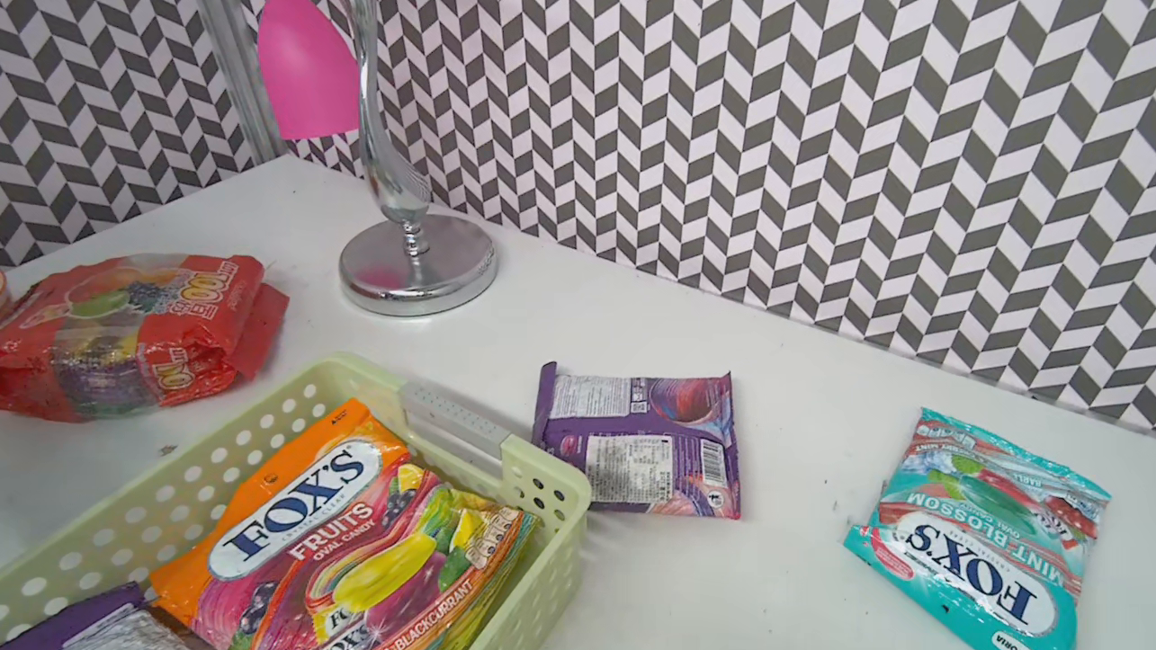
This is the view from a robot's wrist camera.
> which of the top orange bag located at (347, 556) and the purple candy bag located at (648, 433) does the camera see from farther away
the purple candy bag
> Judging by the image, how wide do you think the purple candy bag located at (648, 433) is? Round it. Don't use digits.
six inches
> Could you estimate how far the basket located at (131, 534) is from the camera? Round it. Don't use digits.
thirteen inches
